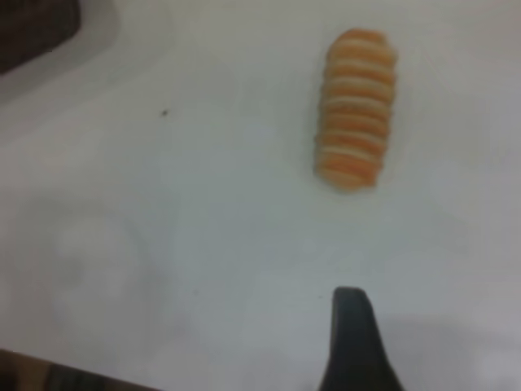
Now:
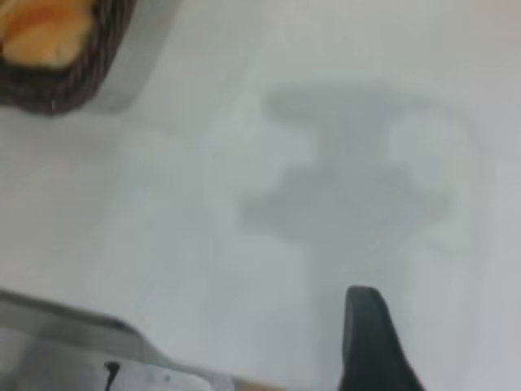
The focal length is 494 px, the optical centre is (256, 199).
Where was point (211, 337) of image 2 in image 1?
out of view
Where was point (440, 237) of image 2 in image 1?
[468, 288]
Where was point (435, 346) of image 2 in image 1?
out of view
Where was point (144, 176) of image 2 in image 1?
[192, 251]
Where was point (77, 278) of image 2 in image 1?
[132, 351]
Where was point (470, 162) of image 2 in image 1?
[481, 216]
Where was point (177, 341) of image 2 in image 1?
out of view
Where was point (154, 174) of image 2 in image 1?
[200, 249]
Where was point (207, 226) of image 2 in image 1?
[247, 292]
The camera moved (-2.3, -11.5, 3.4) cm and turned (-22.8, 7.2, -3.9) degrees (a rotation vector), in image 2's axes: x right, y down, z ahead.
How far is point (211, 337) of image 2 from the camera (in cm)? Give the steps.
In image 1: out of view, so can't triangulate
Depth by eye ≈ 40.2 cm
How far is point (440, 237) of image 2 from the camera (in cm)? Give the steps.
In image 1: (468, 288)
Lens distortion: small
With the camera's turn undone = (468, 288) rotated by (22.8, -7.2, 3.9) degrees = (398, 101)
Parallax in y = 101 − 237 = -136 px
Pixels from centre = 101 − 199 = -98 px
Depth = (focal length × move down − pixels from centre × move ahead) / parallax = (494 × (-11.5) − (-98) × 3.4) / (-136) = (-5681 − (-333.2)) / (-136) = -5347.8 / (-136) = 39.3 cm
